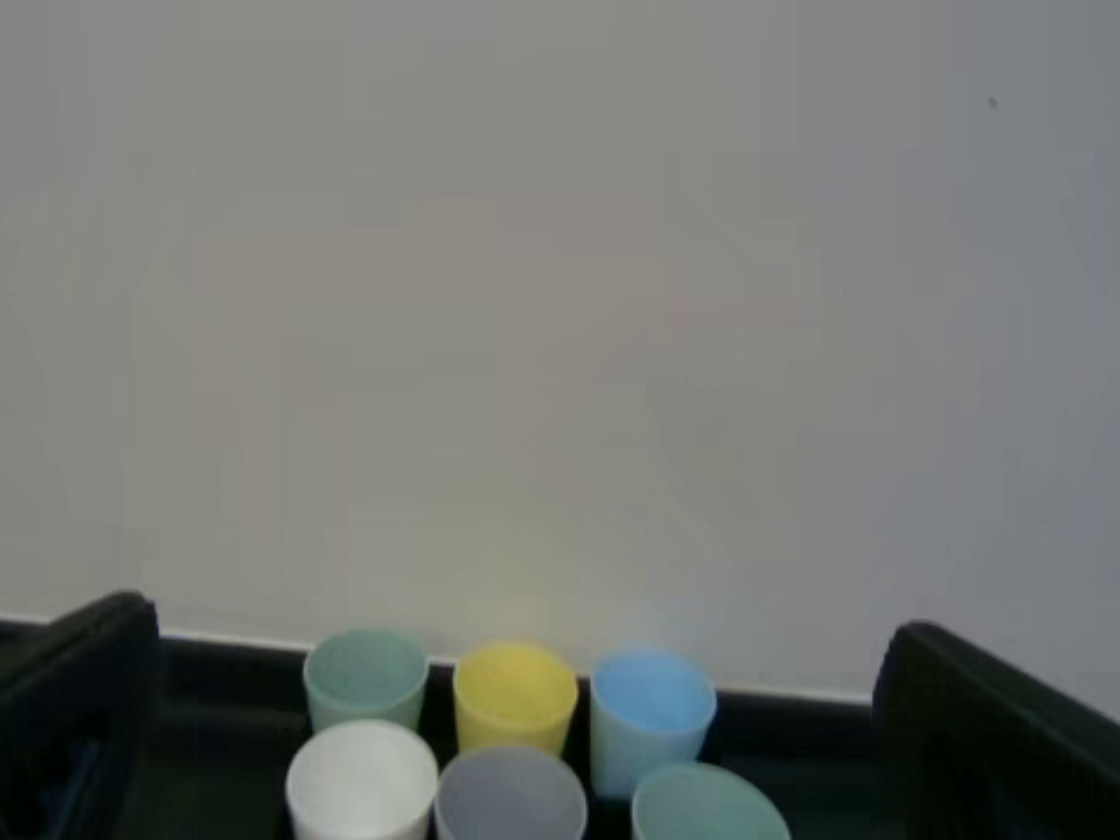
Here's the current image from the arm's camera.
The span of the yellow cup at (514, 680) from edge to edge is 7.2 cm.
